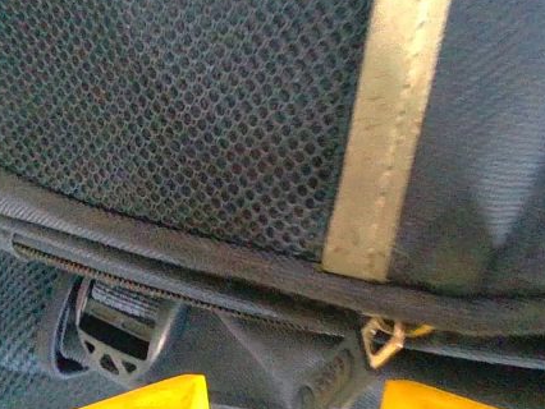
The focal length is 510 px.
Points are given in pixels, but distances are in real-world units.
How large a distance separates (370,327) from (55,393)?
15.7 cm

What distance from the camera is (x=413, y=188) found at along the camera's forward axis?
0.240 ft

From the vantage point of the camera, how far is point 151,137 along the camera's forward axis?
3.55 inches

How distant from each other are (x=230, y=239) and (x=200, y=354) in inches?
2.58

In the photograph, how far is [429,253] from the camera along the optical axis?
74mm

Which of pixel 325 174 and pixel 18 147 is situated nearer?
pixel 325 174

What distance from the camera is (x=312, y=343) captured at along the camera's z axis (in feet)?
0.32

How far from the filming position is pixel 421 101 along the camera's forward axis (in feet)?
0.23

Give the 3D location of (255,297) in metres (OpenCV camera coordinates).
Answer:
(-0.003, 0.017, 0.092)

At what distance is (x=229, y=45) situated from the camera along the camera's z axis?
82 mm

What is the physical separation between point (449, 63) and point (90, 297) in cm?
11.8

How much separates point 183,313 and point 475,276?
8.8 centimetres

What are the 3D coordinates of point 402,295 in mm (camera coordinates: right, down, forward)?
(20, 14, 76)

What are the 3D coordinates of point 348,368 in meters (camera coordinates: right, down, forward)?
(0.013, 0.029, 0.087)

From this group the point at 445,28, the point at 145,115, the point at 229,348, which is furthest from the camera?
the point at 229,348

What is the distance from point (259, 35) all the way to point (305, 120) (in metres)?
0.01

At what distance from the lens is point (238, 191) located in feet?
0.28

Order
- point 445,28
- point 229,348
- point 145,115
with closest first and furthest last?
point 445,28, point 145,115, point 229,348

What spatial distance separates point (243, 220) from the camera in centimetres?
8.6

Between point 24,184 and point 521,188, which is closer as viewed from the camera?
point 521,188

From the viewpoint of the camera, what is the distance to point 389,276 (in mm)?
77

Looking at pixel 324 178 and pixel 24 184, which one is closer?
pixel 324 178
